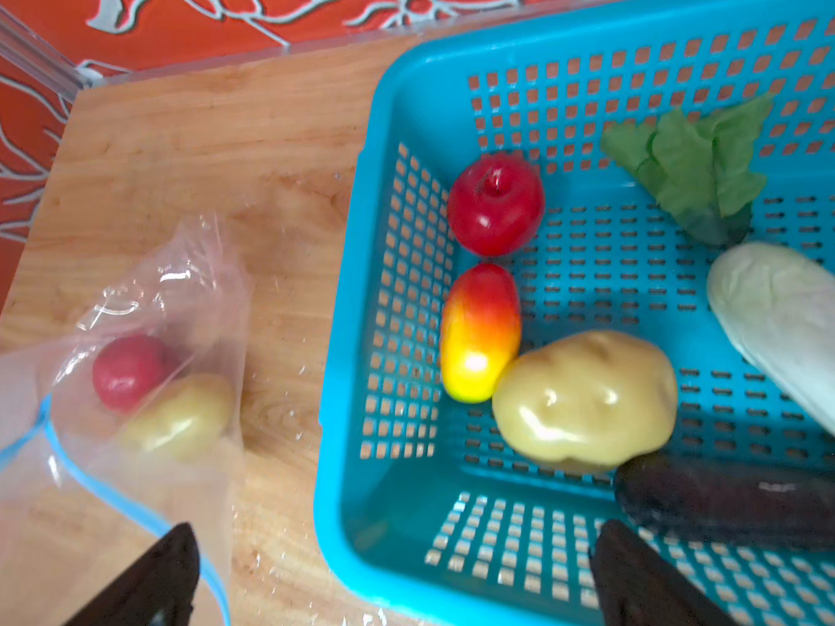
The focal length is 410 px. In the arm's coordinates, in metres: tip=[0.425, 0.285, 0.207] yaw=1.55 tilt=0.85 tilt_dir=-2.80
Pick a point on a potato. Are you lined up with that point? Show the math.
Potato: at (585, 399)
Where the gripper would land if it went straight down: (502, 481)
Error right in the picture ≈ 0.051 m
Error up in the picture ≈ 0.040 m
Picture right, in the arm's axes = (cos(yaw), sin(yaw)) = (cos(1.55), sin(1.55)) = (0.021, 1.000)
Picture up, in the arm's axes = (-sin(yaw), cos(yaw)) = (-1.000, 0.021)
Move = error right · picture right + error up · picture up = 0.051 · (0.021, 1.000) + 0.040 · (-1.000, 0.021) = (-0.039, 0.052) m
Goal = tip + move = (0.425, 0.285) + (-0.039, 0.052) = (0.386, 0.337) m
Distance to move = √((-0.039)² + 0.052²) = 0.065 m
Lined up (within 0.02 m)? 0.065 ≥ 0.02, so no
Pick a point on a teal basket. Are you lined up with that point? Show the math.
Teal basket: at (455, 531)
Where the gripper would land if it went straight down: (502, 481)
Error right in the picture ≈ -0.018 m
Error up in the picture ≈ -0.019 m
Picture right, in the arm's axes = (cos(yaw), sin(yaw)) = (cos(1.55), sin(1.55)) = (0.021, 1.000)
Picture up, in the arm's axes = (-sin(yaw), cos(yaw)) = (-1.000, 0.021)
Move = error right · picture right + error up · picture up = -0.018 · (0.021, 1.000) + (-0.019) · (-1.000, 0.021) = (0.019, -0.018) m
Goal = tip + move = (0.425, 0.285) + (0.019, -0.018) = (0.444, 0.267) m
Distance to move = √(0.019² + (-0.018)²) = 0.026 m
Lined up (within 0.02 m)? 0.026 ≥ 0.02, so no
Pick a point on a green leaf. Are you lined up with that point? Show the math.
Green leaf: at (627, 139)
Where the gripper would land if it went straight down: (502, 481)
Error right in the picture ≈ 0.093 m
Error up in the picture ≈ 0.181 m
Picture right, in the arm's axes = (cos(yaw), sin(yaw)) = (cos(1.55), sin(1.55)) = (0.021, 1.000)
Picture up, in the arm's axes = (-sin(yaw), cos(yaw)) = (-1.000, 0.021)
Move = error right · picture right + error up · picture up = 0.093 · (0.021, 1.000) + 0.181 · (-1.000, 0.021) = (-0.179, 0.097) m
Goal = tip + move = (0.425, 0.285) + (-0.179, 0.097) = (0.246, 0.382) m
Distance to move = √((-0.179)² + 0.097²) = 0.204 m
Lined up (within 0.02 m)? 0.204 ≥ 0.02, so no
